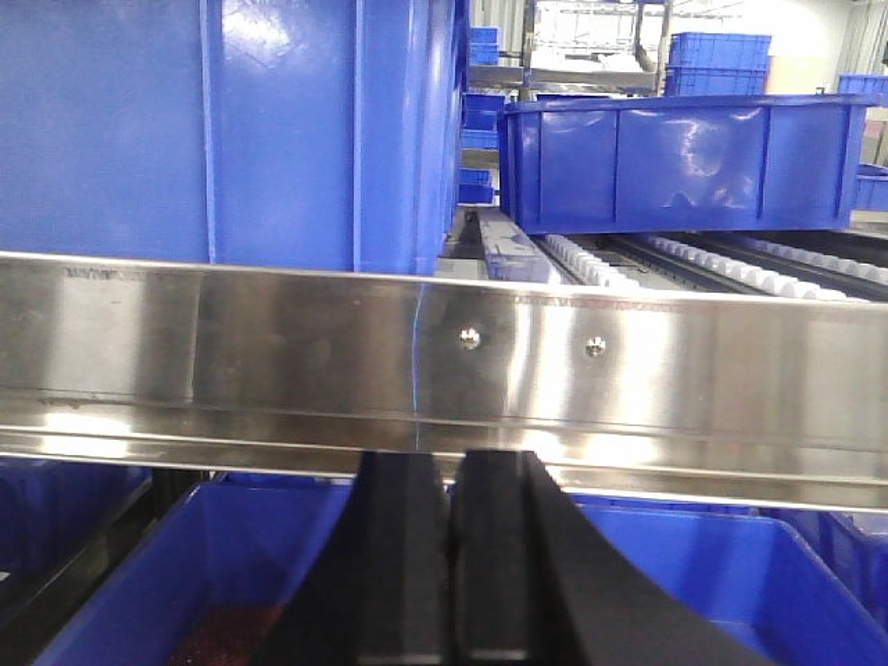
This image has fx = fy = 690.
- will need to grip the blue bin at (658, 163), how wide is it
Tell me briefly.
- The real-world width of the blue bin at (658, 163) is close to 6.6 inches.
- Find the depth of the blue bin at (658, 163). Tell me briefly.
- The blue bin at (658, 163) lies at roughly 35.3 inches from the camera.
- What's the span of the blue bin at (658, 163) along its longest direction? Tell me briefly.
- The estimated length of the blue bin at (658, 163) is 17.9 inches.
